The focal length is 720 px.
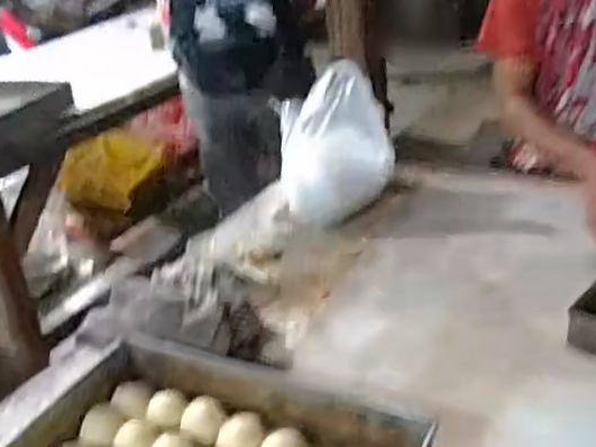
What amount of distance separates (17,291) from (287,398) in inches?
54.74

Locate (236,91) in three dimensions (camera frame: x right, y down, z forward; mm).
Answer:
(-178, -382, 2101)

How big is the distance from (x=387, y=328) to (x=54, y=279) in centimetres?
159.9

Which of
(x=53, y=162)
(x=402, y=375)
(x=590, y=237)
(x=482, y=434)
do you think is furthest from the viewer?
(x=53, y=162)

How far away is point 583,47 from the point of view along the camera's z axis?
50.20 inches

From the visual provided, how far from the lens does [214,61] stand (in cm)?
204.8

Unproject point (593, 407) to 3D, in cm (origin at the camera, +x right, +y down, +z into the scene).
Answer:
(34.6, 21.5, 83.9)

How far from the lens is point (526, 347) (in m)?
1.02

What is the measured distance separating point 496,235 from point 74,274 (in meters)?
1.60

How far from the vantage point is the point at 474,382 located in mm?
939

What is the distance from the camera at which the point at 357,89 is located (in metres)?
1.31

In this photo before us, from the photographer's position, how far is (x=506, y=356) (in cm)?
100.8

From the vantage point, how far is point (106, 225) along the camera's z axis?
8.822 ft

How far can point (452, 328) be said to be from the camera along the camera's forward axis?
108.3cm

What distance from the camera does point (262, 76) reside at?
208.0 centimetres

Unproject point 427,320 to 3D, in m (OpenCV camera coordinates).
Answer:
(0.197, 0.148, 1.099)

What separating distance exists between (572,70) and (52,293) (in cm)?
176.3

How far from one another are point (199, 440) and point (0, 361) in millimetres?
1520

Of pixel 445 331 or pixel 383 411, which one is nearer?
pixel 383 411

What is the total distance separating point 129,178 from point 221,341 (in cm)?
198.1

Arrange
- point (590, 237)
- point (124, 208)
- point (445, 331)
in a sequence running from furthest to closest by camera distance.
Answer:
point (124, 208)
point (590, 237)
point (445, 331)

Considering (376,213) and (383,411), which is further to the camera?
(376,213)

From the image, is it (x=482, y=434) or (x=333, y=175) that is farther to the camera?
(x=333, y=175)
